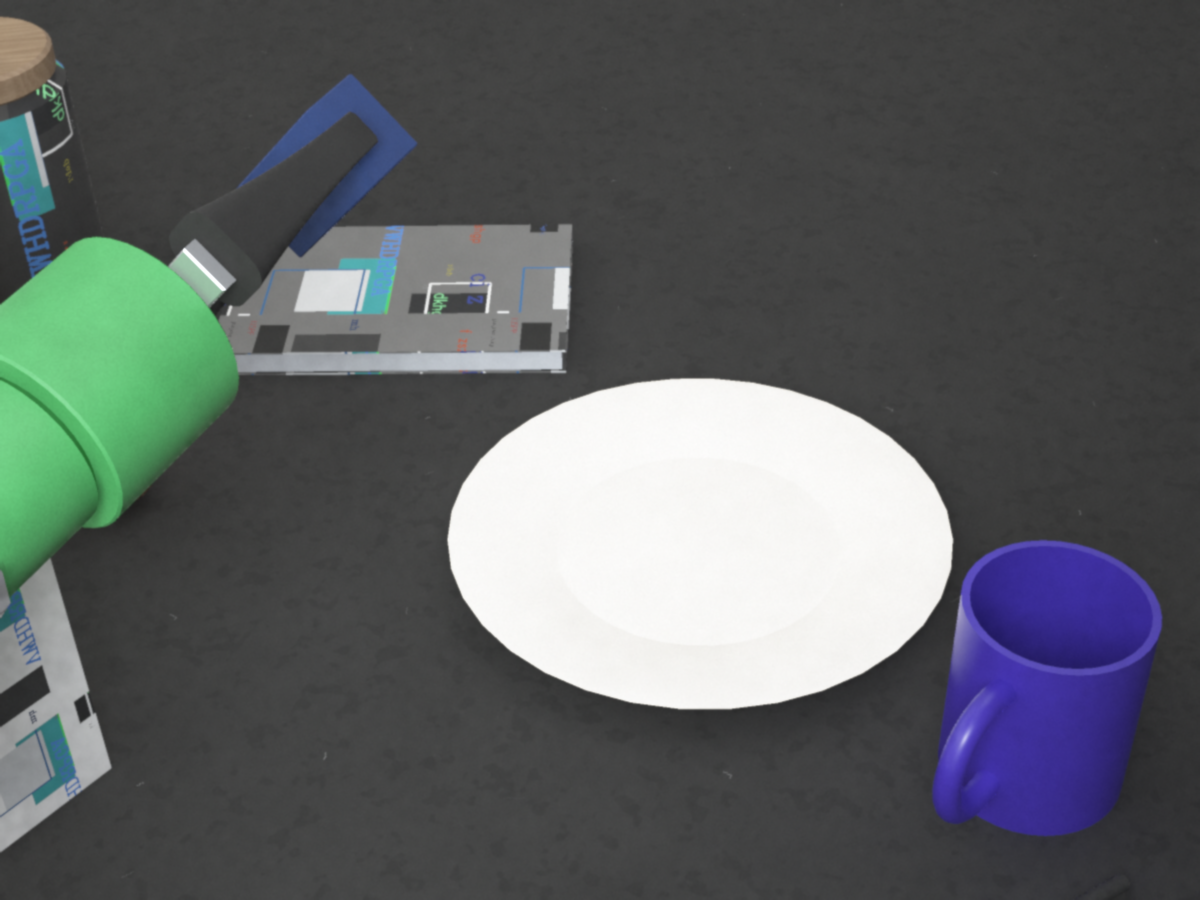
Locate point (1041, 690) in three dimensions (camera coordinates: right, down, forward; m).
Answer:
(0.151, 0.082, 0.592)

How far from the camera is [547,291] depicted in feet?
2.98

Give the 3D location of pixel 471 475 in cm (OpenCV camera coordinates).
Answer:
(-5.8, 1.2, 78.5)

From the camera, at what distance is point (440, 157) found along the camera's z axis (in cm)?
105.4

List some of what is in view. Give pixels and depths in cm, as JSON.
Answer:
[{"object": "plate", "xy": [700, 543], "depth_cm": 76.3}]

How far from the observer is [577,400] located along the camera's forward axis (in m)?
0.83

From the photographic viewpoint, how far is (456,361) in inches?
34.36

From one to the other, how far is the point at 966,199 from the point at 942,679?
1.283 feet

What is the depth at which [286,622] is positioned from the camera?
73.4 cm

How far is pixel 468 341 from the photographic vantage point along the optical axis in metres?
0.87

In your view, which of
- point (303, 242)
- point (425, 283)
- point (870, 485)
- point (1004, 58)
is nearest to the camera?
point (303, 242)

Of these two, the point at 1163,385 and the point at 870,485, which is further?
the point at 1163,385

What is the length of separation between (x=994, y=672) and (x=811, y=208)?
0.45m

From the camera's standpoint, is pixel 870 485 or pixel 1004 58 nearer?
pixel 870 485

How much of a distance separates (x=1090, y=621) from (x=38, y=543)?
384 millimetres

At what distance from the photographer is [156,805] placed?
0.66m

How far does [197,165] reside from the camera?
1.05 metres

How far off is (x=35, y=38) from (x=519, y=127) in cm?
32.3
